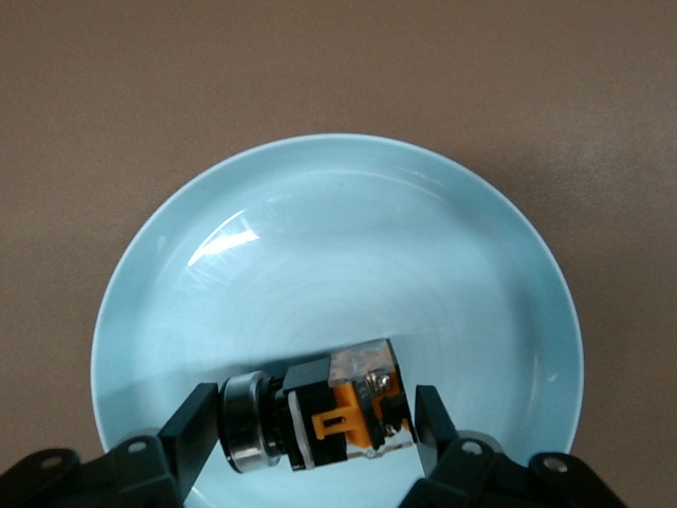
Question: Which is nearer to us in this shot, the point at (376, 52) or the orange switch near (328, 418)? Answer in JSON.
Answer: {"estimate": "orange switch near (328, 418)"}

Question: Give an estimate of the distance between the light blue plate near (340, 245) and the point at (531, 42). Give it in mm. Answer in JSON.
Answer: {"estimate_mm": 111}

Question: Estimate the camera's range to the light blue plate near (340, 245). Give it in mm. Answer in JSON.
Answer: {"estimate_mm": 164}

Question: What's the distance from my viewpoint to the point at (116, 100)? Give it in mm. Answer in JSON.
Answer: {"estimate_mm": 163}

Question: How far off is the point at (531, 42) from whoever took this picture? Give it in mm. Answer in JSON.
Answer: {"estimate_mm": 163}

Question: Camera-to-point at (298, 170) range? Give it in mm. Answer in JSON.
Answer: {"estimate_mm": 157}

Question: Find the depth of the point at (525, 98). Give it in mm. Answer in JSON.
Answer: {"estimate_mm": 165}

